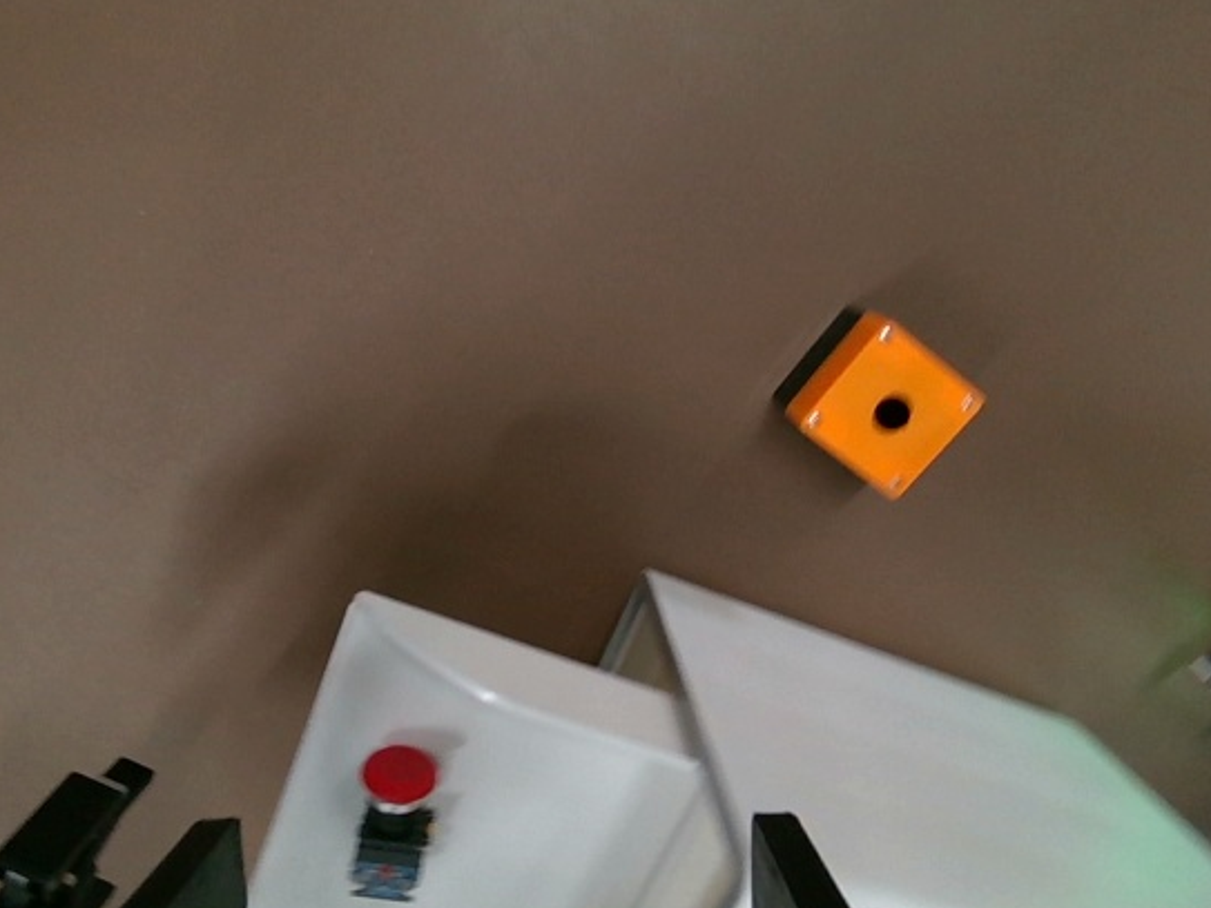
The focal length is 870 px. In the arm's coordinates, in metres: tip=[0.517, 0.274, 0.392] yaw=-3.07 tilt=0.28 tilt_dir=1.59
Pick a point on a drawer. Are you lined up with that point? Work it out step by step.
Drawer: pixel (551, 837)
Spot straight below the gripper: (539, 366)
Offset right in the picture ≈ 0.005 m
Offset up in the picture ≈ -0.220 m
Picture right, in the arm's axes = (cos(yaw), sin(yaw)) = (cos(-3.07), sin(-3.07)) = (-0.997, -0.072)
Picture up, in the arm's axes = (-sin(yaw), cos(yaw)) = (0.072, -0.997)
Move = offset right × picture right + offset up × picture up = 0.005 × (-0.997, -0.072) + (-0.220) × (0.072, -0.997) = (-0.021, 0.219) m
Target = tip + move = (0.517, 0.274) + (-0.021, 0.219) = (0.496, 0.493) m
Distance to move = √((-0.021)² + 0.219²) = 0.220 m
Lined up (within 0.02 m)? 0.220 ≥ 0.02, so no
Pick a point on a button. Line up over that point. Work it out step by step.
Button: pixel (395, 817)
Spot straight below the gripper: (539, 366)
Offset right in the picture ≈ -0.075 m
Offset up in the picture ≈ -0.196 m
Picture right, in the arm's axes = (cos(yaw), sin(yaw)) = (cos(-3.07), sin(-3.07)) = (-0.997, -0.072)
Picture up, in the arm's axes = (-sin(yaw), cos(yaw)) = (0.072, -0.997)
Move = offset right × picture right + offset up × picture up = -0.075 × (-0.997, -0.072) + (-0.196) × (0.072, -0.997) = (0.061, 0.201) m
Target = tip + move = (0.517, 0.274) + (0.061, 0.201) = (0.578, 0.475) m
Distance to move = √(0.061² + 0.201²) = 0.210 m
Already lined up (within 0.02 m)? 0.210 ≥ 0.02, so no
